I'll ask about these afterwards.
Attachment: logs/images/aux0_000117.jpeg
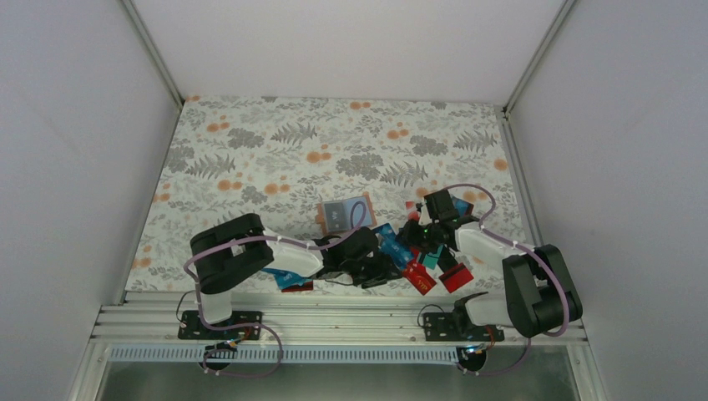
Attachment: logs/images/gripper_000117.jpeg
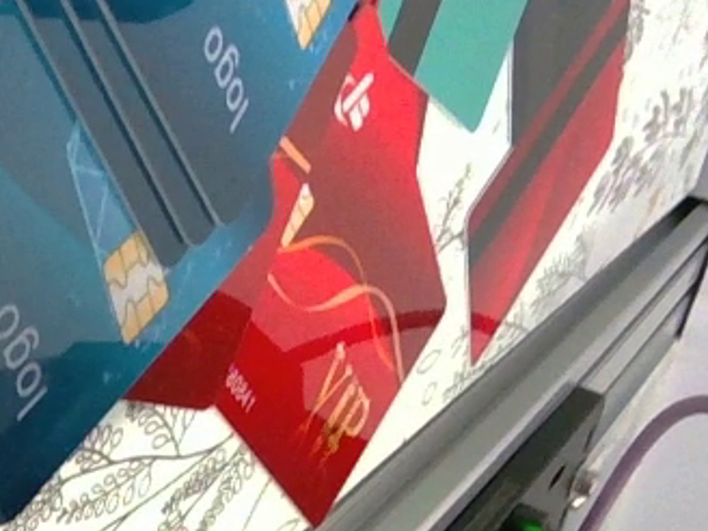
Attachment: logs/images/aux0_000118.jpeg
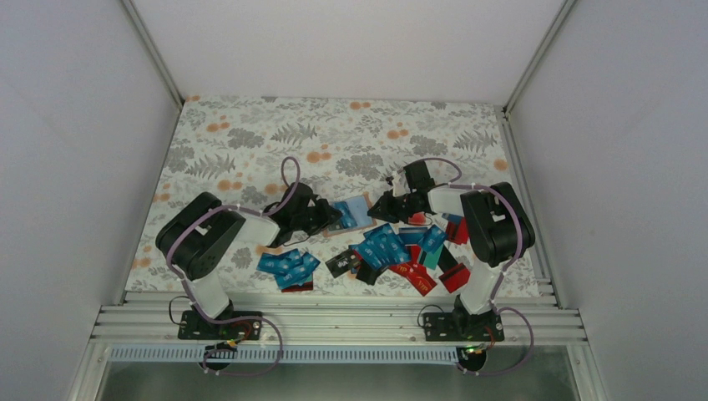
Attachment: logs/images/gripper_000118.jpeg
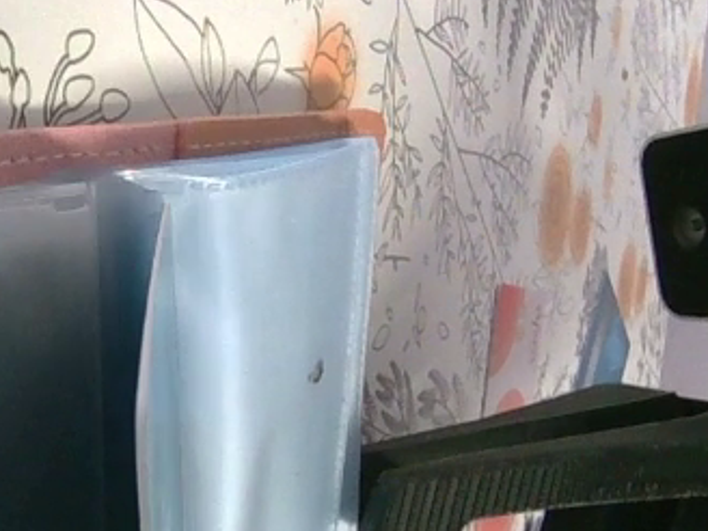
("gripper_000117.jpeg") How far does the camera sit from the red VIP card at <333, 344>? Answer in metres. 0.157 m.
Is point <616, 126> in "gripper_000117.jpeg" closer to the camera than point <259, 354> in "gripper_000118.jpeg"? No.
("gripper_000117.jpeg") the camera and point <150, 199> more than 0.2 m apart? No.
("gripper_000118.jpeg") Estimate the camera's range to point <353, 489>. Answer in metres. 0.169 m.
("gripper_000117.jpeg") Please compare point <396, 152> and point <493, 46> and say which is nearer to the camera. Point <396, 152>.
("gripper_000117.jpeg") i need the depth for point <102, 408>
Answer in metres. 0.093 m.
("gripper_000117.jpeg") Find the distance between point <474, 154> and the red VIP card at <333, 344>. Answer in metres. 0.052 m.
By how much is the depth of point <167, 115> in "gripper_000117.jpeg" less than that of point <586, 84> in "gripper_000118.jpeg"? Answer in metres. 0.265 m.
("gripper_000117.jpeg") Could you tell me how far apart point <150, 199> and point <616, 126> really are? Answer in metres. 0.210 m.
